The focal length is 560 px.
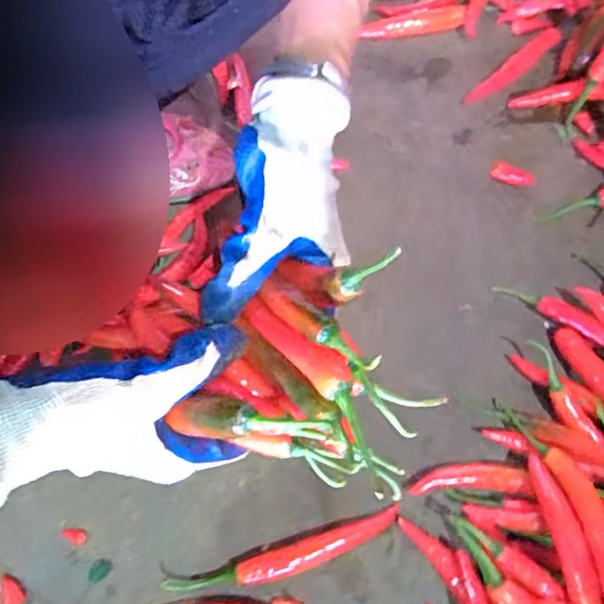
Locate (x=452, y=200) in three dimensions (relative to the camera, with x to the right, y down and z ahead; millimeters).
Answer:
(148, -99, 557)

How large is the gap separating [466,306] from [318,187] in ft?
0.860

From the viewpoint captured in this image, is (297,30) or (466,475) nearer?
(297,30)

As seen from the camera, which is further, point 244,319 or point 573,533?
point 573,533

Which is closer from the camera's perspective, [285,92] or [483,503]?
[285,92]

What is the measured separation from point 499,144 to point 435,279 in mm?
177

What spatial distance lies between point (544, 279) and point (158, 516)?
402mm

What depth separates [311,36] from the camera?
1.066 ft

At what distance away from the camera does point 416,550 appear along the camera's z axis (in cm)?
43.7

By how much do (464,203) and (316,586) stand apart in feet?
1.233

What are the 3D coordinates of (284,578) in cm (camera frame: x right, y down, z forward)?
(-1.4, 21.3, 42.1)

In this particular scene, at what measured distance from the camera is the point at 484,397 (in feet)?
1.589

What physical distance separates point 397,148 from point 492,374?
0.259 m

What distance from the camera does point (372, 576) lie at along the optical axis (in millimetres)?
428

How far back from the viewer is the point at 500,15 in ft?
2.164

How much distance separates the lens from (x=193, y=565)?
0.424 m

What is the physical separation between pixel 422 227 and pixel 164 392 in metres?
0.350

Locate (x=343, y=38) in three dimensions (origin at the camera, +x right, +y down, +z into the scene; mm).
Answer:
(24, -150, 328)

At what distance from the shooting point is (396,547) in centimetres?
43.3

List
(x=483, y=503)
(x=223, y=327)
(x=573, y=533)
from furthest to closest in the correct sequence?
(x=483, y=503) > (x=573, y=533) > (x=223, y=327)

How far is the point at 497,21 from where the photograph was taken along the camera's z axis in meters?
0.661

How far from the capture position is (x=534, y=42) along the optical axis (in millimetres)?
633

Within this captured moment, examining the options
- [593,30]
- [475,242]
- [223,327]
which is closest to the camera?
[223,327]
